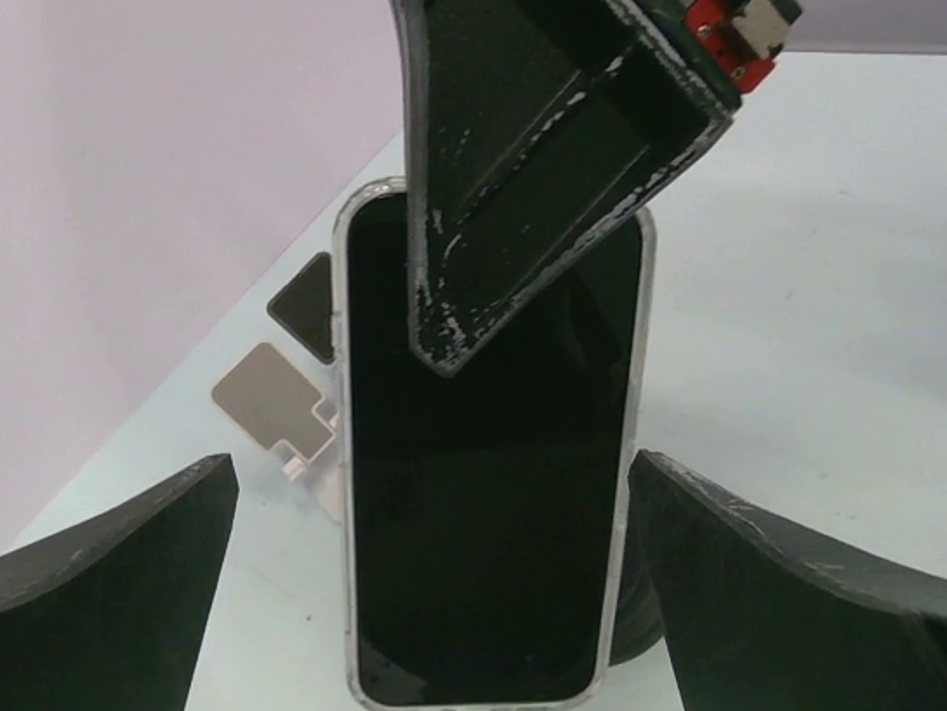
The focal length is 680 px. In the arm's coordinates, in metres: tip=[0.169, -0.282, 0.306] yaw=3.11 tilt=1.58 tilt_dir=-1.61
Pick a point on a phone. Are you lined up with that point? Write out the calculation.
Phone: pixel (487, 473)
Where the gripper would land if it went straight down: (499, 535)
Gap right in the image ≈ 0.003 m
Gap up in the image ≈ 0.010 m
Image right, in the arm's axes = (cos(yaw), sin(yaw)) = (cos(3.11), sin(3.11)) = (-1.000, 0.032)
Image up, in the arm's axes = (-sin(yaw), cos(yaw)) = (-0.032, -1.000)
Move = gap right × image right + gap up × image up = 0.003 × (-1.000, 0.032) + 0.010 × (-0.032, -1.000) = (-0.003, -0.010) m
Target = tip + move = (0.169, -0.282) + (-0.003, -0.010) = (0.166, -0.292) m
Distance to move = √((-0.003)² + (-0.010)²) = 0.010 m
Lined up (within 0.02 m)? 0.010 < 0.02, so yes
